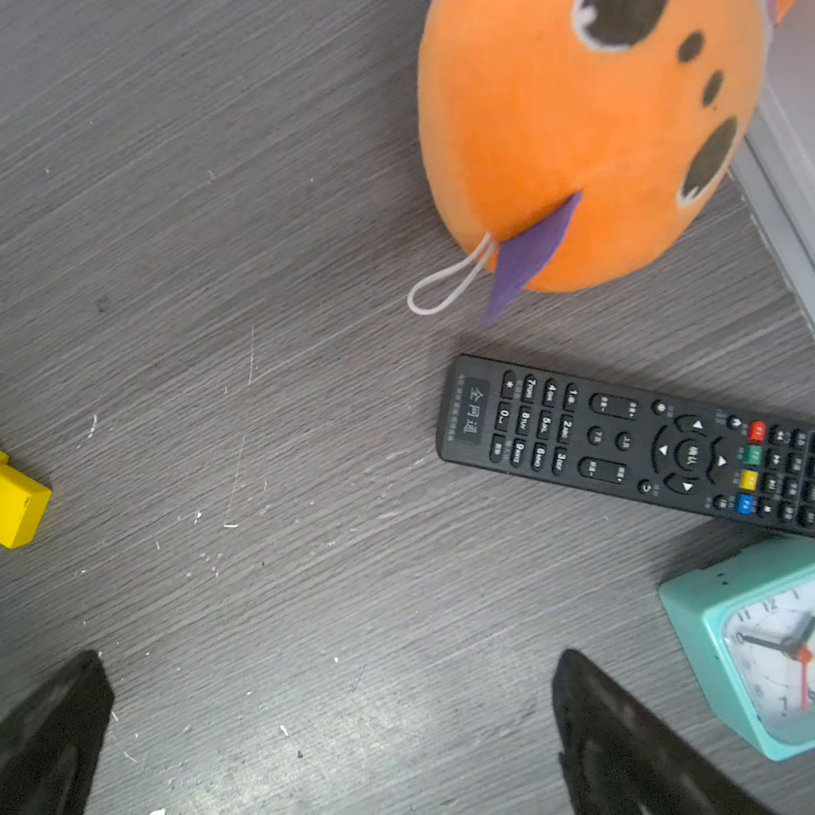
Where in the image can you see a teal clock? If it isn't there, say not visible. column 787, row 649
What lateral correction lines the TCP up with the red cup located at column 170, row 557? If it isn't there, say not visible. not visible
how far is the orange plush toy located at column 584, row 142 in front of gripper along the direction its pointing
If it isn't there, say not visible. 8.7 centimetres.
